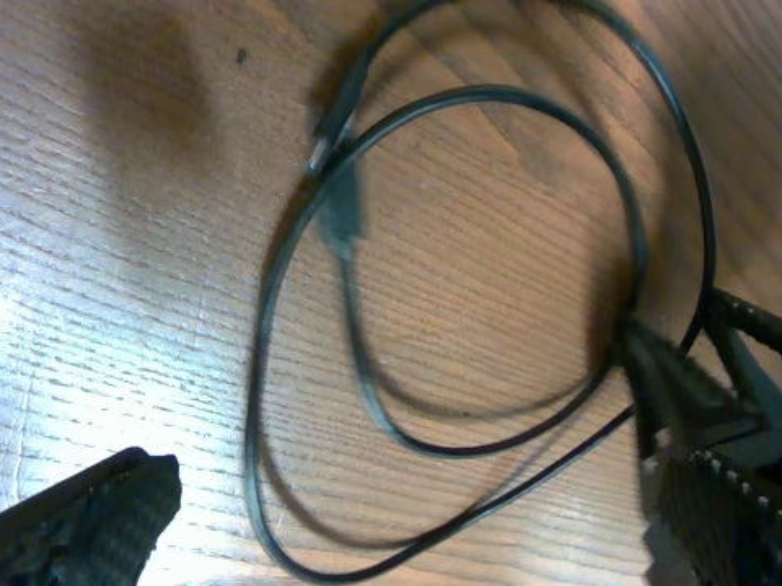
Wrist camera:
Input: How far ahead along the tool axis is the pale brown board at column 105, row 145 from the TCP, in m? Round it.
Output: approx. 0.07 m
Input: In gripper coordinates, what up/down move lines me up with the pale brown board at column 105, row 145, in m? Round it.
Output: up: 0.05 m
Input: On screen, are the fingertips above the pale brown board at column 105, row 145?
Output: no
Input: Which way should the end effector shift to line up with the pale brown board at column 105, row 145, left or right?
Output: left
